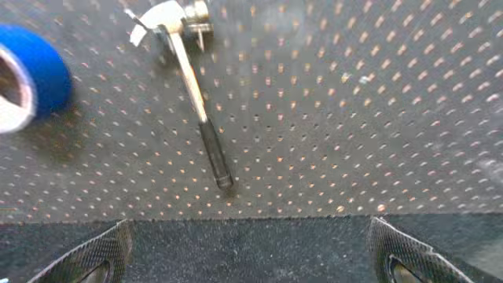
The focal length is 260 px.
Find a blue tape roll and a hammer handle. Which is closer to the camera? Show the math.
Blue tape roll: at (30, 55), depth: about 22.4 cm
Hammer handle: at (214, 148), depth: about 28.0 cm
Comparison: 22.4 < 28.0
Closer to the camera: blue tape roll
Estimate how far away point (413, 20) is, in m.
0.227
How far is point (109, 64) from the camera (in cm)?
25.4
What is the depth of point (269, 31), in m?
0.236
